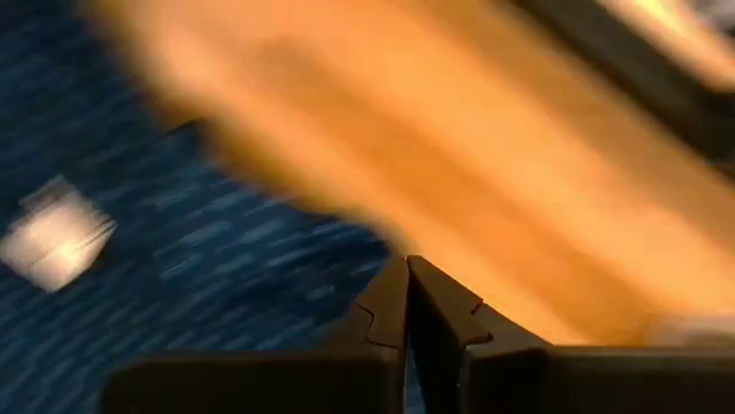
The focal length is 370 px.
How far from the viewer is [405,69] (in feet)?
0.561

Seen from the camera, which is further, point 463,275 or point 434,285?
point 463,275

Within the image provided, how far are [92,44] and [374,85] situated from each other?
0.137 metres

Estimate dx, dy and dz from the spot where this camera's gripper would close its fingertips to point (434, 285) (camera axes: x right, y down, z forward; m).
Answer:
(0.003, -0.002, -0.027)

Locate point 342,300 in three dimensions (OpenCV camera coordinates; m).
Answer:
(-0.015, 0.045, 0.182)

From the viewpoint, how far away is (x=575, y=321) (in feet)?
0.597

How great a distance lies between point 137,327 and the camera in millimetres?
188

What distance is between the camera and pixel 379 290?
80 millimetres

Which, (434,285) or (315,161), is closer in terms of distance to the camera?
(434,285)

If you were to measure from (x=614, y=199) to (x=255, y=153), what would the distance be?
17.2cm

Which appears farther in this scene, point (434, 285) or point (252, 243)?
point (252, 243)

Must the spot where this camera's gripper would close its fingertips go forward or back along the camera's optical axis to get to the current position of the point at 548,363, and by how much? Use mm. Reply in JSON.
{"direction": "back", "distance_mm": 74}

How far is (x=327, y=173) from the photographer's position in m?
0.180

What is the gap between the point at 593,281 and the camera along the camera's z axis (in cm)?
17.8

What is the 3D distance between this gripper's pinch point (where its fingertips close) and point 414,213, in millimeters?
74

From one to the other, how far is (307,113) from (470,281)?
113mm

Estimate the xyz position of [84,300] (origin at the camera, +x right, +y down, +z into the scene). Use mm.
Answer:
(-147, 47, 188)

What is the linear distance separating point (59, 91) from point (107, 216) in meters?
0.063

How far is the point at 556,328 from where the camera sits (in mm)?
183

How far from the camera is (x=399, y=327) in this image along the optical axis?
0.065 metres

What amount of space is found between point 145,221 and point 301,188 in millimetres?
80

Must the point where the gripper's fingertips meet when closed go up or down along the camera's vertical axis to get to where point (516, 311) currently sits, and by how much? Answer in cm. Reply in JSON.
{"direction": "down", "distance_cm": 3.2}

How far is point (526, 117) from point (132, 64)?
18.8 cm

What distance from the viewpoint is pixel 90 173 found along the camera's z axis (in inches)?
7.13

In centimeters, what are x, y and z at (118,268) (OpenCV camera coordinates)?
(-12.8, 3.0, 18.6)
